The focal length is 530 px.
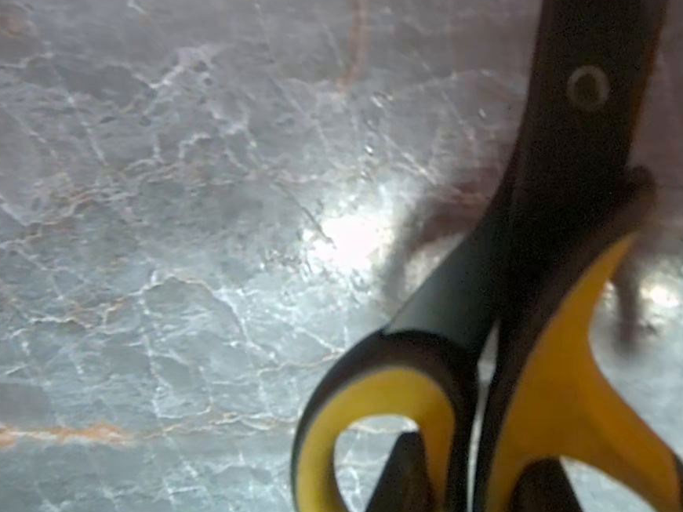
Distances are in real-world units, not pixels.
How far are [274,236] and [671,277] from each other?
0.262 feet

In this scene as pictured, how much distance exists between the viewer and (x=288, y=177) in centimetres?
10.9

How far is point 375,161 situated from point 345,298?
3.0 cm

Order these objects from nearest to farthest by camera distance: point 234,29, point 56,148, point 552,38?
point 552,38
point 234,29
point 56,148

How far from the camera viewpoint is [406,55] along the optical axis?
0.295ft

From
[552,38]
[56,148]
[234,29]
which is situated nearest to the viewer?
[552,38]

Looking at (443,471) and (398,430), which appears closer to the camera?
(443,471)

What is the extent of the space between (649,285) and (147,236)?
0.105 meters

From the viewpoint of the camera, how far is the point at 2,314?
6.02 inches

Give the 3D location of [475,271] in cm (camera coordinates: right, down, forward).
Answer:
(2.4, 0.3, 9.2)

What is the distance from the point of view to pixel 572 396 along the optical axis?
0.078 meters

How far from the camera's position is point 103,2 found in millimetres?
105

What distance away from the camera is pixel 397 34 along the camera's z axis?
8.9 centimetres

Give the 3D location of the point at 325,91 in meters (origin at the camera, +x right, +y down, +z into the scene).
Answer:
(-0.003, -0.029, 0.098)

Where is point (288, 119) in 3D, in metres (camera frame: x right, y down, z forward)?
(-0.010, -0.025, 0.104)

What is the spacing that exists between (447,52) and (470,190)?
25 mm

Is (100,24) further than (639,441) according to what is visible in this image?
Yes

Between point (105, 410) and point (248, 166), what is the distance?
79 mm

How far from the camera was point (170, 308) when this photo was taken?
0.135 metres

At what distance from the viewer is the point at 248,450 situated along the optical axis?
0.149 meters

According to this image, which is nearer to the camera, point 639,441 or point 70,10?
point 639,441

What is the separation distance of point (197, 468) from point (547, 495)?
10.5cm

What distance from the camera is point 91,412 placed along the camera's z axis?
0.160 m
